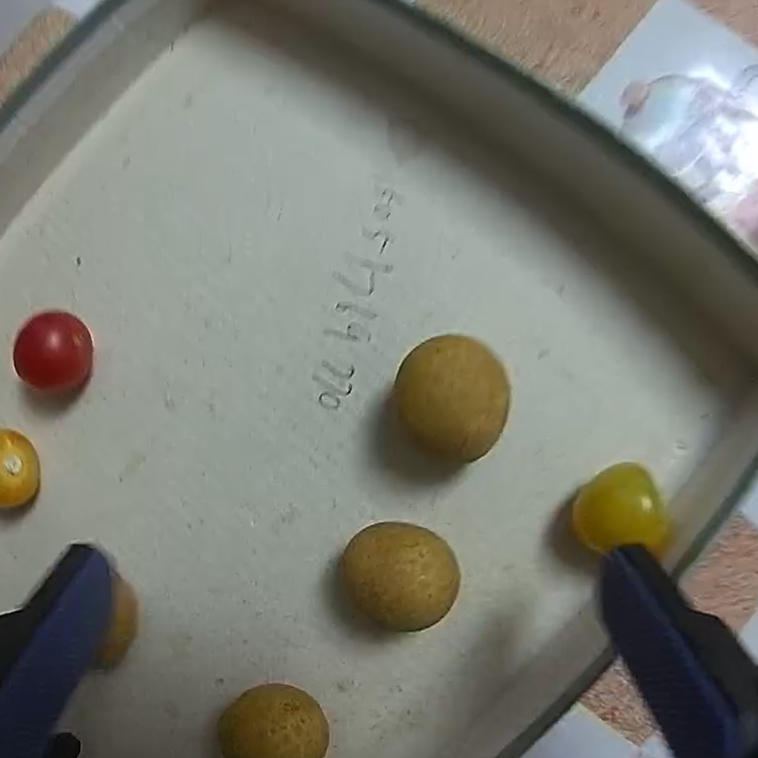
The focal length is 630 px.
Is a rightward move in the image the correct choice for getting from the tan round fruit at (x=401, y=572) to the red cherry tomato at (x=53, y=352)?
no
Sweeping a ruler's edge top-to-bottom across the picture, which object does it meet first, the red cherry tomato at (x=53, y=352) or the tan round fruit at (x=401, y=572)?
the red cherry tomato
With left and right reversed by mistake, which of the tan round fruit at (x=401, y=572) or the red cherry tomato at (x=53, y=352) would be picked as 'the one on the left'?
the tan round fruit
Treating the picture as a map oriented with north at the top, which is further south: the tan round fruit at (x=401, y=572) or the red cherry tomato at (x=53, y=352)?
the tan round fruit
